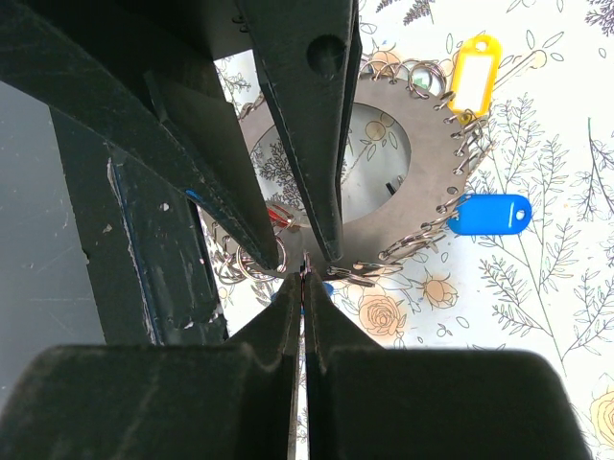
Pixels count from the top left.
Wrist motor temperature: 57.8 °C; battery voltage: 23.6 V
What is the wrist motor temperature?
The wrist motor temperature is 57.8 °C.
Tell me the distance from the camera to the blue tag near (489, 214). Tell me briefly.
Roughly 20.2 cm from the viewpoint.
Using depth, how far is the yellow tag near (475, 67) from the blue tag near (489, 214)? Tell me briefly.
The distance is about 8.2 cm.
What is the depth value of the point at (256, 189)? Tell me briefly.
Approximately 13.5 cm.
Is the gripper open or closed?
Partly open
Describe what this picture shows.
A black robot gripper reaches over a flat metal ring with many small metal pieces and coloured tags around it, lying on a white surface printed with flowers and leaves.
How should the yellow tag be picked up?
Grip it gently by its edges and lift slowly, in case it is attached to something.
